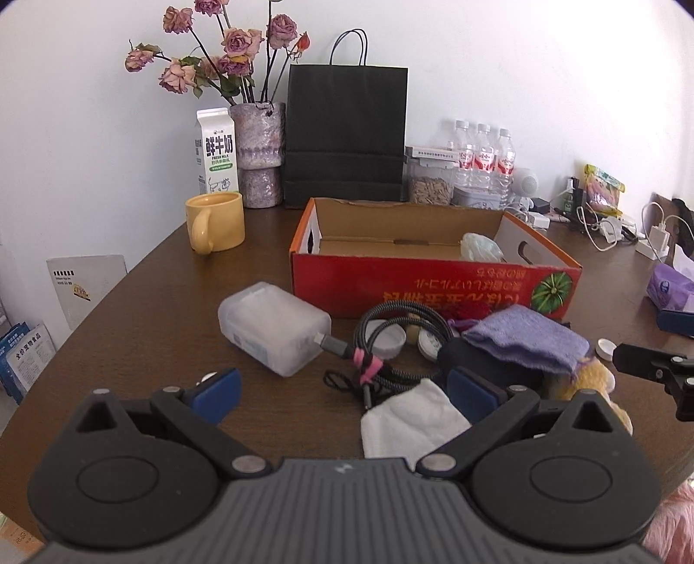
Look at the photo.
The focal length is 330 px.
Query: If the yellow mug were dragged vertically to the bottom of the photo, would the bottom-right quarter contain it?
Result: No.
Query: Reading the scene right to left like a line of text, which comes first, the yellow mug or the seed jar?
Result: The seed jar.
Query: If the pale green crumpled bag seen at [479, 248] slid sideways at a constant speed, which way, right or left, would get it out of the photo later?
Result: Left.
